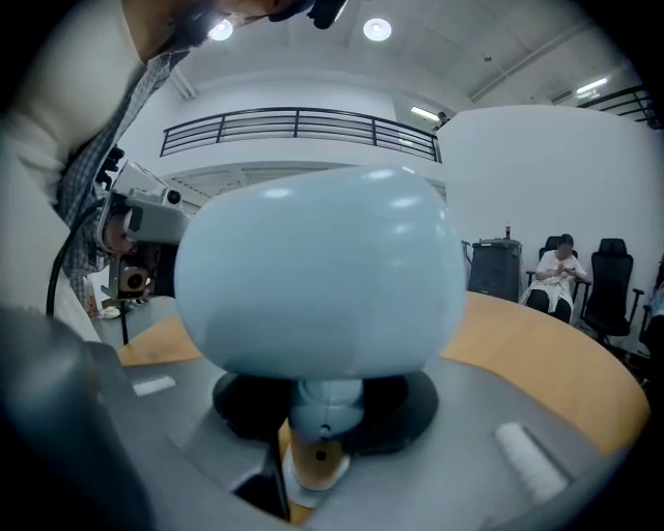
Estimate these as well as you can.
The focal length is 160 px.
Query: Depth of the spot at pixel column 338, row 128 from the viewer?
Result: around 7.2 ft
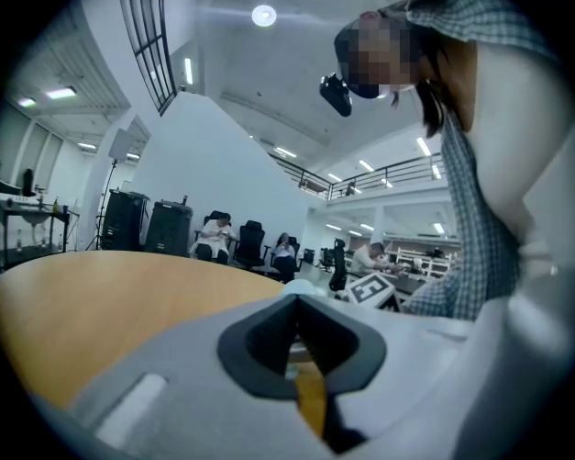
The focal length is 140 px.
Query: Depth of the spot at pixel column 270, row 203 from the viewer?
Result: around 9.1 ft
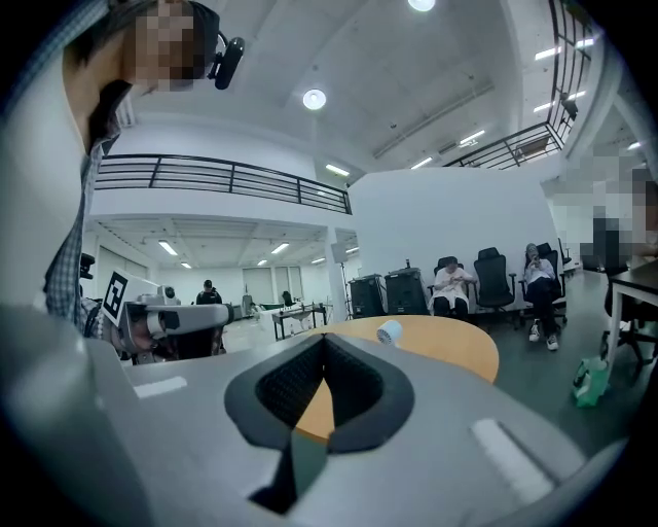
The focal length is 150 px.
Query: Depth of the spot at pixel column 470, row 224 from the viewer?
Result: around 6.2 ft
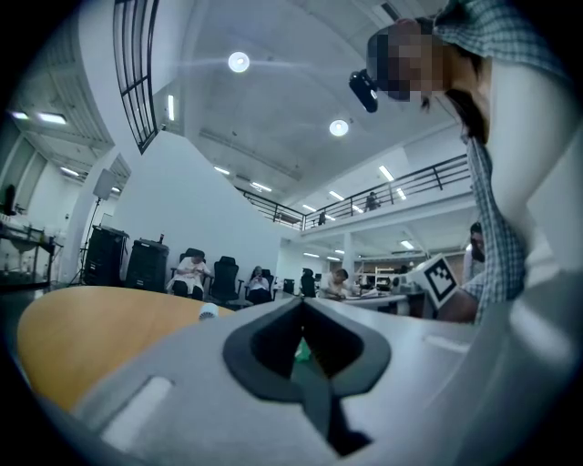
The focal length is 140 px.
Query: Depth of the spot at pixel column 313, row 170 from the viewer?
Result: around 17.7 ft
